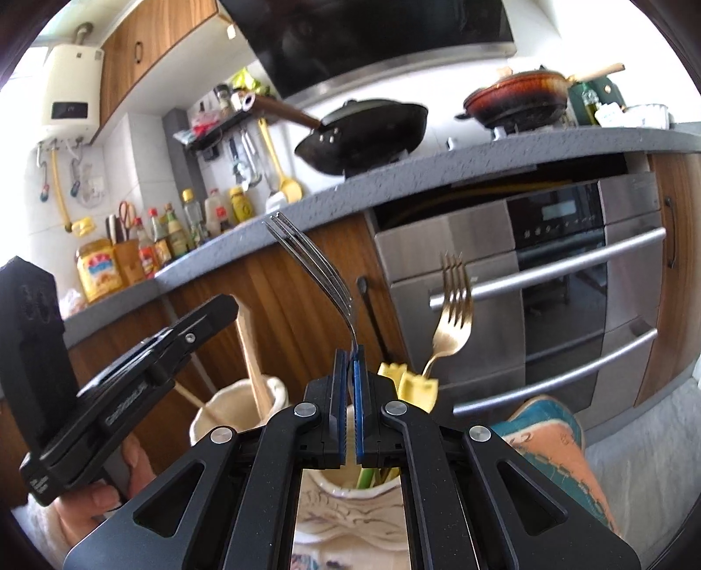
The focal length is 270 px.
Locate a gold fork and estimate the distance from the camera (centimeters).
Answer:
(451, 319), 14.6 centimeters

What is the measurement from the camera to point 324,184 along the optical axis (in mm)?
893

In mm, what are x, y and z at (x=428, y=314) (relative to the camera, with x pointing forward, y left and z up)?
(394, -116, -37)

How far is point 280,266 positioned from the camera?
415mm

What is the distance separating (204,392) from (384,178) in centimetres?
58.1

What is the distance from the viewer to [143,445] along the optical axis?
1.086ft

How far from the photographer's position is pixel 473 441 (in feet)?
0.203

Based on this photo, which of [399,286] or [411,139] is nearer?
[399,286]

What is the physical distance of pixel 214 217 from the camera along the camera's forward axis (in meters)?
0.843

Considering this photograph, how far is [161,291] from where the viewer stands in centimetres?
46.1

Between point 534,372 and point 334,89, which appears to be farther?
point 334,89

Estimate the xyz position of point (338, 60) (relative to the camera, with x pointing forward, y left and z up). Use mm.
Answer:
(648, 39, 752)

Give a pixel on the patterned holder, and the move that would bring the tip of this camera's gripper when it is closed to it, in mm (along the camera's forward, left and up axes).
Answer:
[351,513], offset (-10, 1, -95)

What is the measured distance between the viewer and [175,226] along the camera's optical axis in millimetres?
787

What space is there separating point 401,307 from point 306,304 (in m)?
0.148

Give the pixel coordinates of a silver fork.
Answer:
(313, 262)

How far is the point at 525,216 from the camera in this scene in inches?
12.47

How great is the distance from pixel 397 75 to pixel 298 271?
0.812 metres

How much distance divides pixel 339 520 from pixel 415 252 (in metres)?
0.329
